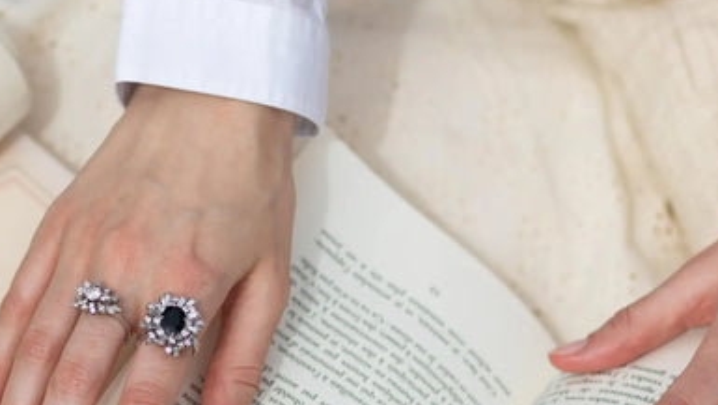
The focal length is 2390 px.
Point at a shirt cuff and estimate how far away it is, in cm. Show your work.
Pixel: (224, 49)
Edge pixels: (122, 28), (327, 71)
Size in pixels = sqrt((327 - 122)^2 + (71 - 28)^2) = 209 px
Real size: about 8.3 cm
Depth = focal length * real size / size in pixels = 2390 * 8.3 / 209 = 94.9 cm
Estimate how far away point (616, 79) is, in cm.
110.4
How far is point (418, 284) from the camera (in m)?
1.003
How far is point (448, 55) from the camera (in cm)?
111.7
